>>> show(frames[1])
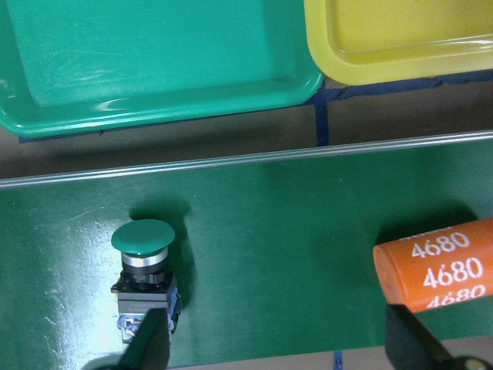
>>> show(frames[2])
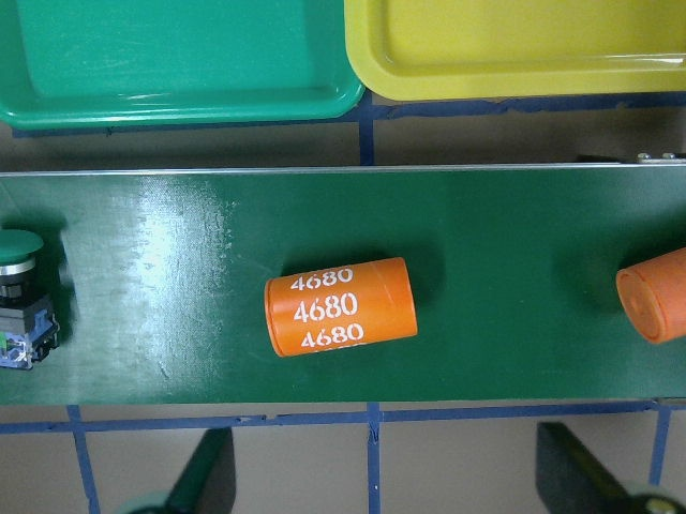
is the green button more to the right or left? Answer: left
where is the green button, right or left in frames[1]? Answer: left
